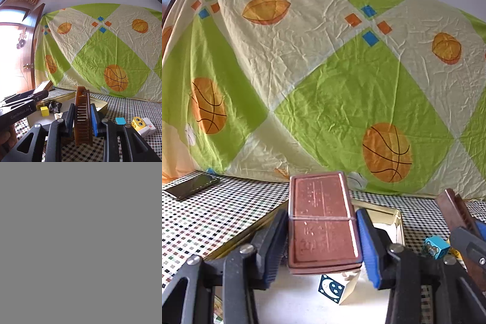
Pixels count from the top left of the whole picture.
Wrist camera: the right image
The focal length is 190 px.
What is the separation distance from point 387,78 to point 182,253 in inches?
22.25

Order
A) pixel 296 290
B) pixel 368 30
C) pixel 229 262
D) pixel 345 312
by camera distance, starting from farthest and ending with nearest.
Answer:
pixel 368 30
pixel 296 290
pixel 345 312
pixel 229 262

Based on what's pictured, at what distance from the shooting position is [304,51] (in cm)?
40.8

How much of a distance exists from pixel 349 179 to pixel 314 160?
0.366ft

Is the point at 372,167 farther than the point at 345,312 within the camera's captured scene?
Yes

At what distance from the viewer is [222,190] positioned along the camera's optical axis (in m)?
0.408

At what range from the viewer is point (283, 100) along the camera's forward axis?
0.442m

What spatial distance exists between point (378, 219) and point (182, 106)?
0.619 meters

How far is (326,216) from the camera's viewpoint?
0.365 feet

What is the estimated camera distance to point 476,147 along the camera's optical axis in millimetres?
477

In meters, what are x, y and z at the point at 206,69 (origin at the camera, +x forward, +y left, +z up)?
(0.399, 0.333, 0.266)

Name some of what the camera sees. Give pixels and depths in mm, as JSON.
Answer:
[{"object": "brown box", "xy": [322, 217], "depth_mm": 111}]

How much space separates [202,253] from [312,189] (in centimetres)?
20.8

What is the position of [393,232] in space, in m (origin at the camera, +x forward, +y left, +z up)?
(0.293, -0.125, -0.124)

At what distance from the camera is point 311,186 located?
0.432 ft

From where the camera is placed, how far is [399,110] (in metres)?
0.449

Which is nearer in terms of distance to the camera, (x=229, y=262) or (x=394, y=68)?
(x=229, y=262)

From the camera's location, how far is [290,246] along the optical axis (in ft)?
0.316
